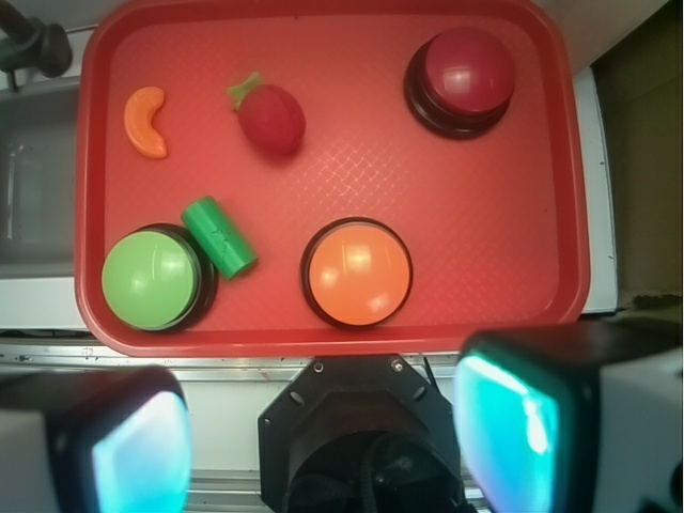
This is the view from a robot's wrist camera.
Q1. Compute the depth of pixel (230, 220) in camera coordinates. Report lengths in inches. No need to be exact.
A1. About 11 in

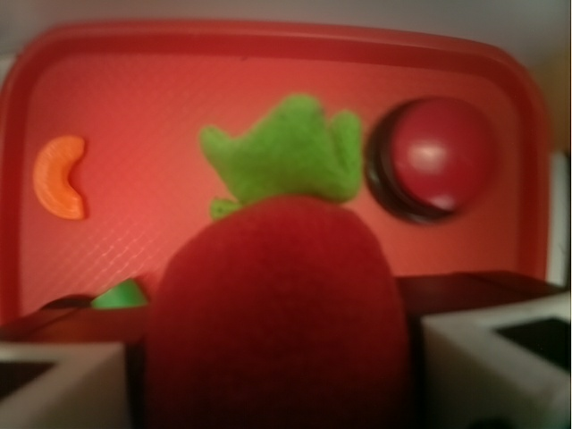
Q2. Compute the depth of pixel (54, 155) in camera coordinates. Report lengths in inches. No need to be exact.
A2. About 8 in

